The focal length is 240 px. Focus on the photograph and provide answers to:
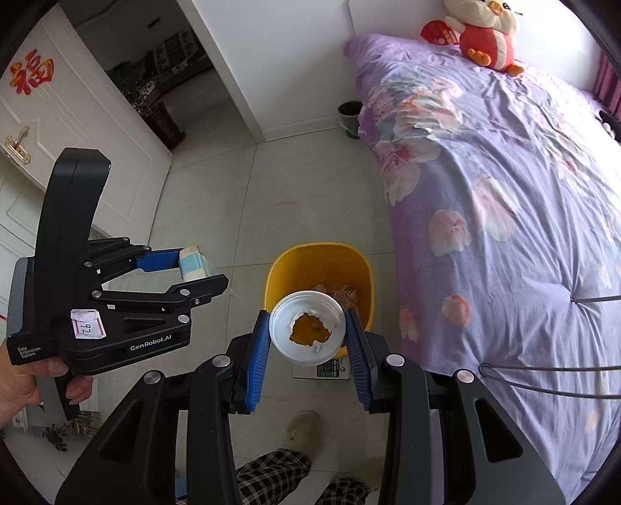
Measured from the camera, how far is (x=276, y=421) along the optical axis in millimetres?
676

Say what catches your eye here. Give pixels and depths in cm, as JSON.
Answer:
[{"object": "white cup", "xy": [309, 332], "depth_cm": 62.0}]

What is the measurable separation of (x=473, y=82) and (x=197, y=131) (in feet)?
6.389

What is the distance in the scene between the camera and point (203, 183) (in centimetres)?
128.1

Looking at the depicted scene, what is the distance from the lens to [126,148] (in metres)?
1.054

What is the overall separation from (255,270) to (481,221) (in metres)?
0.818

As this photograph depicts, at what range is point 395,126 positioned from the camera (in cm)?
46.8

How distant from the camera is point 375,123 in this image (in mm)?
516

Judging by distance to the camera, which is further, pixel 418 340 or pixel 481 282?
pixel 418 340

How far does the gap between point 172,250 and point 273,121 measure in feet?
4.042

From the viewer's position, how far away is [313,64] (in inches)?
33.15

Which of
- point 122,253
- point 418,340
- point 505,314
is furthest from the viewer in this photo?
point 418,340

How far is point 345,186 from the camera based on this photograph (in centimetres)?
101.2

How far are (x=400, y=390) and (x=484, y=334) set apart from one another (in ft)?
0.969

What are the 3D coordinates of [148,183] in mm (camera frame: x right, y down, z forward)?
(-1064, -474, 1256)

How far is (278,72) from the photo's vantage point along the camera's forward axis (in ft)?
2.899

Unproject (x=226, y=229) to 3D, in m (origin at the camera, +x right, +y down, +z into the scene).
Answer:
(-0.398, -0.124, 1.076)

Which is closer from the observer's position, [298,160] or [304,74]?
[304,74]
